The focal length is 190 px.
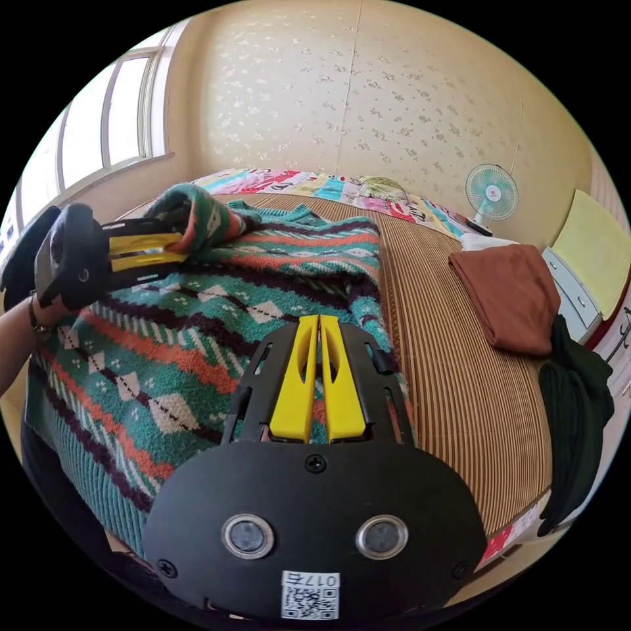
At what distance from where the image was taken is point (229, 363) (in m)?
0.16

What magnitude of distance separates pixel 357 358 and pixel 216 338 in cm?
14.2

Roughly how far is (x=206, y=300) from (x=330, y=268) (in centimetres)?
15.9

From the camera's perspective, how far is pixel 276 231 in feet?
1.05

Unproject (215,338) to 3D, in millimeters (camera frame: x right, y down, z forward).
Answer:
(-97, 16, 167)

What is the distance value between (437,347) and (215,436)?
27.2cm

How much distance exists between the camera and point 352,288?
0.788 feet

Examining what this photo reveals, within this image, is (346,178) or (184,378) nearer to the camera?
(184,378)

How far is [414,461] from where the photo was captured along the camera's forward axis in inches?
1.68

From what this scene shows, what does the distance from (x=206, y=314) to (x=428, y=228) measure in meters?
0.77

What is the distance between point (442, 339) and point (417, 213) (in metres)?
0.77

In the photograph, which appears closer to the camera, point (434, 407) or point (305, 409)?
point (305, 409)

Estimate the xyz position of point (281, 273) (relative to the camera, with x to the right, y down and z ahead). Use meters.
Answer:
(-0.044, -0.066, 0.244)

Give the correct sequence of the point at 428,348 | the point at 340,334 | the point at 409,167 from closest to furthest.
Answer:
the point at 340,334
the point at 428,348
the point at 409,167

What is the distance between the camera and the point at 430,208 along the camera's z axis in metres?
0.87

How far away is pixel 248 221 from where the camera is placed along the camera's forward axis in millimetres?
299

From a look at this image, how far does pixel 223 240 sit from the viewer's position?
0.27 m

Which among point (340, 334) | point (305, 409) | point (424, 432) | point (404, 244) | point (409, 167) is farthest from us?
point (409, 167)

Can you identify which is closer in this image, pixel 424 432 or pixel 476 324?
pixel 424 432

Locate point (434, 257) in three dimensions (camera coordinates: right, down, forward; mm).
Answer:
(310, -166, 405)

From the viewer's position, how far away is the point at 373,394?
71 mm

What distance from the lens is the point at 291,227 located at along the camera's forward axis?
0.33 meters

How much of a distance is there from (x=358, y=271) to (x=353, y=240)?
0.360 ft
